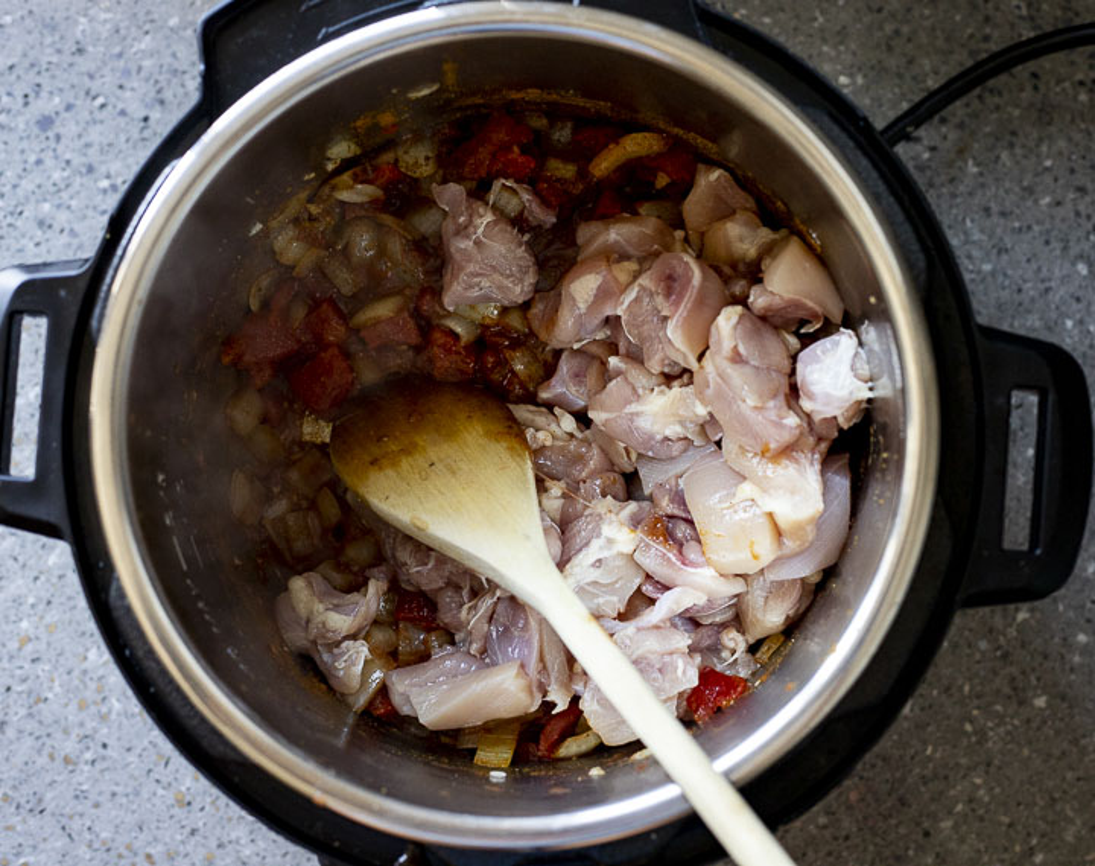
Q: Compute the depth of the raw chicken piece at (x=461, y=691) in camera coordinates. Answer in a sentence.
A: The distance between the lens and the raw chicken piece at (x=461, y=691) is 19.0 inches.
Q: Compare the depth of the pot side handle at (x=1048, y=471) and the surface at (x=403, y=375); which is closer to the camera? Answer in a sentence.
A: Comparing the pot side handle at (x=1048, y=471) and the surface at (x=403, y=375), the smaller distance from the camera belongs to the pot side handle at (x=1048, y=471).
Q: Which one's further back, the surface at (x=604, y=490) or the surface at (x=1051, y=490)? Answer in a sentence.
A: Measured from the camera, the farther of the surface at (x=604, y=490) and the surface at (x=1051, y=490) is the surface at (x=604, y=490).
Q: Distance, the pot side handle at (x=1048, y=471) to the diced onion at (x=627, y=151)? Answer in a sentence.
A: Going straight from the pot side handle at (x=1048, y=471) to the diced onion at (x=627, y=151) covers 6.8 inches.
Q: How much distance separates the camera from the diced onion at (x=627, y=151)? Tell me briefly.
A: The diced onion at (x=627, y=151) sits 19.2 inches from the camera.
